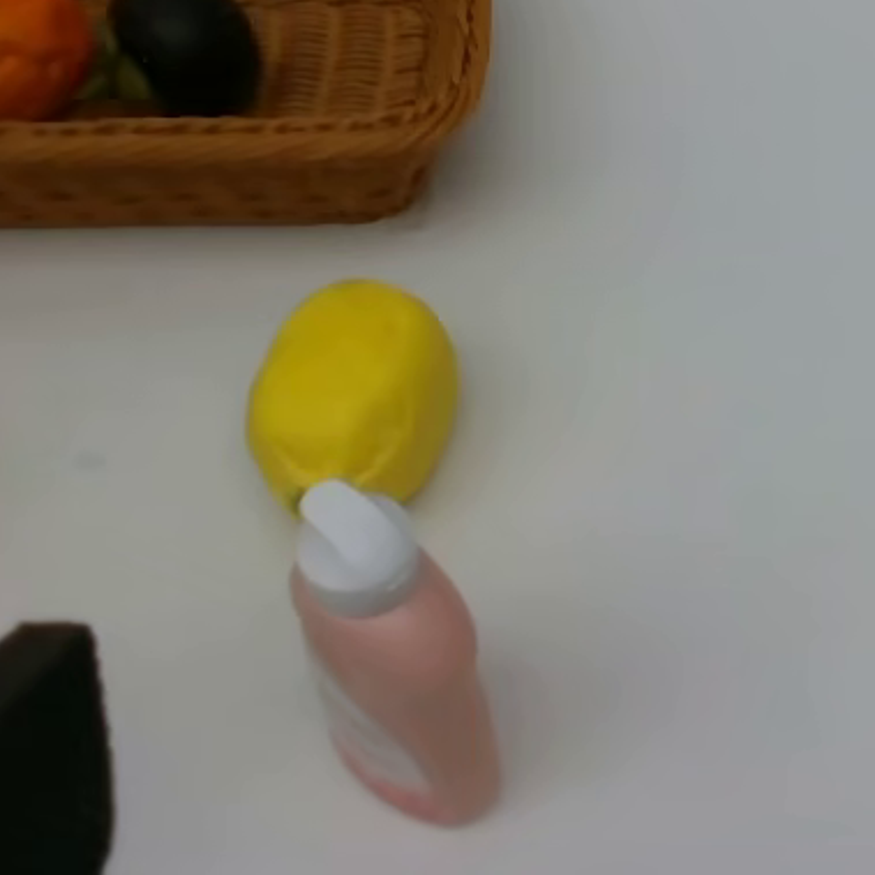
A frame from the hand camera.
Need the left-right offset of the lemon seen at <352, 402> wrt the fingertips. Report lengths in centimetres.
5.6cm to the left

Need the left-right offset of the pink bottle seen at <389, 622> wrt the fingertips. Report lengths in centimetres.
3.6cm to the left

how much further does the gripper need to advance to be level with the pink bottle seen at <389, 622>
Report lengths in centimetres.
17.9cm

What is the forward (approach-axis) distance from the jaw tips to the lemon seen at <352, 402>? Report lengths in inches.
11.6in

